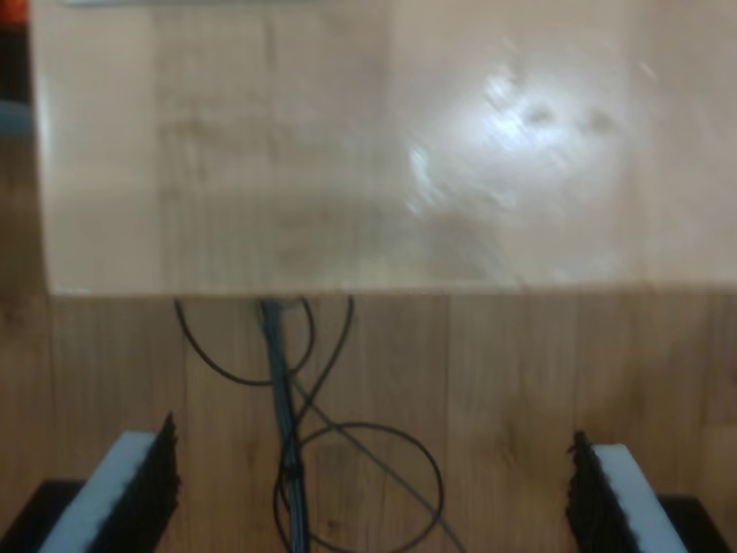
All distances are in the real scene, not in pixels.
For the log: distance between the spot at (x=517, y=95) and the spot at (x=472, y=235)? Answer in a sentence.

Measured point to point, the spot at (x=517, y=95) and the spot at (x=472, y=235) are 6 cm apart.

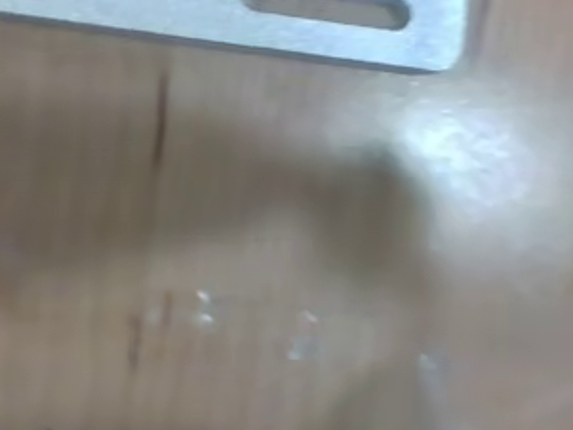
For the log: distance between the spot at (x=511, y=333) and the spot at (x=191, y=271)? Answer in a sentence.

Measured point to point, the spot at (x=511, y=333) and the spot at (x=191, y=271) are 6 cm apart.

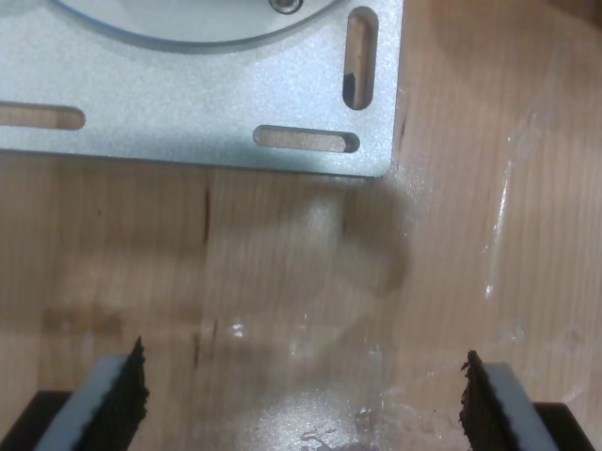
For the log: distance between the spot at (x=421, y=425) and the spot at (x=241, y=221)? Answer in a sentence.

Measured point to point, the spot at (x=421, y=425) and the spot at (x=241, y=221) are 9 cm apart.

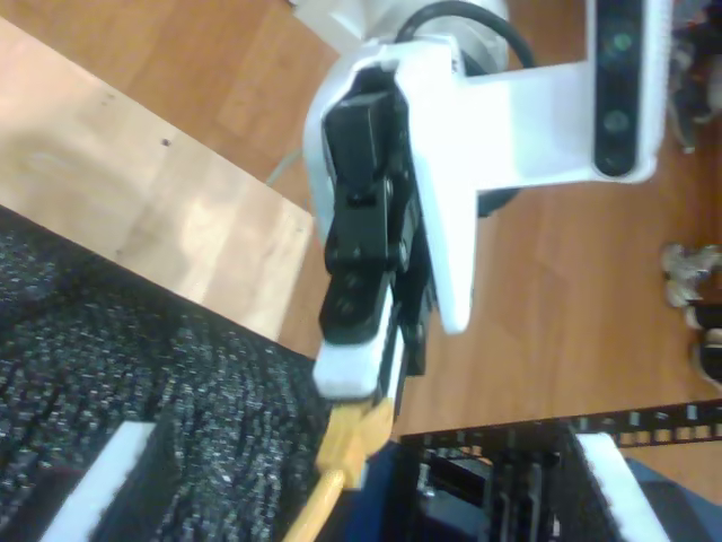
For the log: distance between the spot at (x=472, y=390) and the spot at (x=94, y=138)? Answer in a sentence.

Measured point to point, the spot at (x=472, y=390) and the spot at (x=94, y=138) are 157 cm apart.

